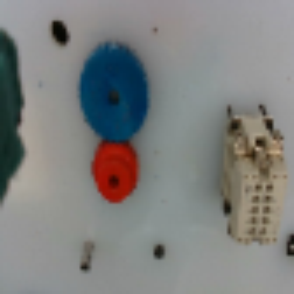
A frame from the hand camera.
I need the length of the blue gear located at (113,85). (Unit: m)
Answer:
The true length of the blue gear located at (113,85), not its pixel size, is 0.104 m.
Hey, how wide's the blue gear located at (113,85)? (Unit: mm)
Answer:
A gripper closing on the blue gear located at (113,85) needs an opening of about 70 mm.
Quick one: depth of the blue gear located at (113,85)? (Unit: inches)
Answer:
The blue gear located at (113,85) lies at roughly 10.8 in from the camera.
